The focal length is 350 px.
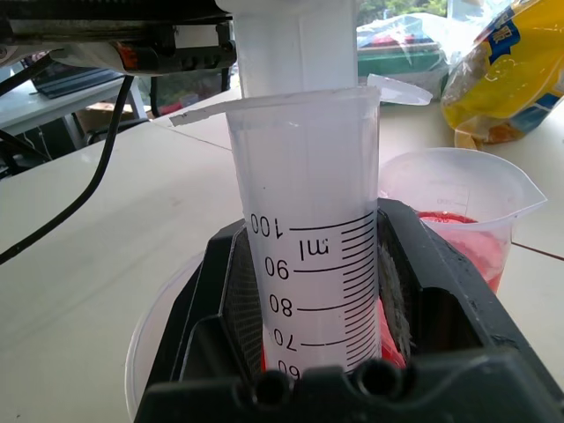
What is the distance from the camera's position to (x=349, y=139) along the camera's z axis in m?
0.070

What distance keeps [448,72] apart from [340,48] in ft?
1.456

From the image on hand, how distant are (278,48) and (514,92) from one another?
0.353 metres

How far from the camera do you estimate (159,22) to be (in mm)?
89

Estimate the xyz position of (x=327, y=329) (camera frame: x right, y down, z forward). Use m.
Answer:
(0.012, 0.028, 0.083)

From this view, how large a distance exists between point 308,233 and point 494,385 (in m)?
0.040

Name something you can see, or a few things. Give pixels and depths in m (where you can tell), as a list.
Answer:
- narrow cup (458, 217)
- syringe (303, 238): 0.075 m

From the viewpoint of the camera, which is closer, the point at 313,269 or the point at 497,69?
the point at 313,269

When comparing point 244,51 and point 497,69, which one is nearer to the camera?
point 244,51

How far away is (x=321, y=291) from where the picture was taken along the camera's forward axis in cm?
7.9

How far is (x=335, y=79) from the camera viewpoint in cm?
7.0

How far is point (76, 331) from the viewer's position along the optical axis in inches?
9.45

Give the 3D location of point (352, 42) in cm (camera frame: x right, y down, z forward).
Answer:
(1.5, -3.4, 7.0)

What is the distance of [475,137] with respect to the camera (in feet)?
1.172

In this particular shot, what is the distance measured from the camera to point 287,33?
6.7cm

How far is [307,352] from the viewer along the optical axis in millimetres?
86

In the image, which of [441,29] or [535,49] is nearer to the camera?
[535,49]

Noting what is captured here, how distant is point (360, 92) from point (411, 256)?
0.033m
